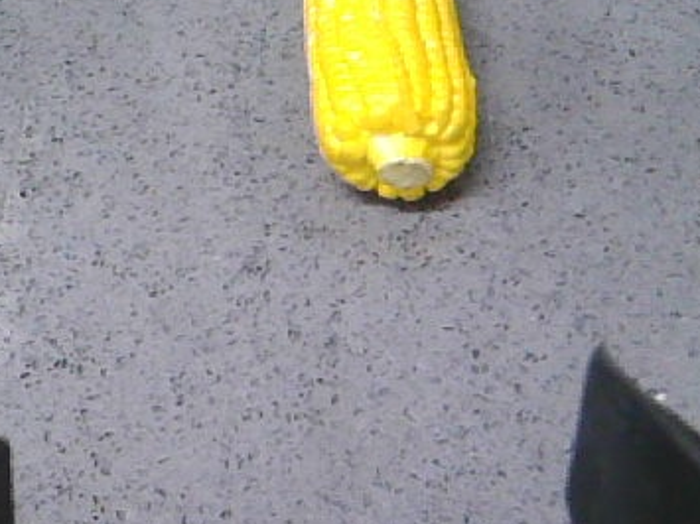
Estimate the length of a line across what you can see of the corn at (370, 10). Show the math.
Physical span: about 4.8 cm
Endpoints: (306, 17), (454, 2)
Apparent span = sqrt((454 - 306)^2 + (17 - 2)^2) = 149 px
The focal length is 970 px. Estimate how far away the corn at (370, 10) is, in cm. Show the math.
Distance = focal length * physical span / apparent span = 970 * 4.8 / 149 = 31.2 cm
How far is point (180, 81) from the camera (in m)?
0.353
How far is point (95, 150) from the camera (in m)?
0.336
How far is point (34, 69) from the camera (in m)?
0.360
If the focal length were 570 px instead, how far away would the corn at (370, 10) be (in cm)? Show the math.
Distance = focal length * physical span / apparent span = 570 * 4.8 / 149 = 18.4 cm
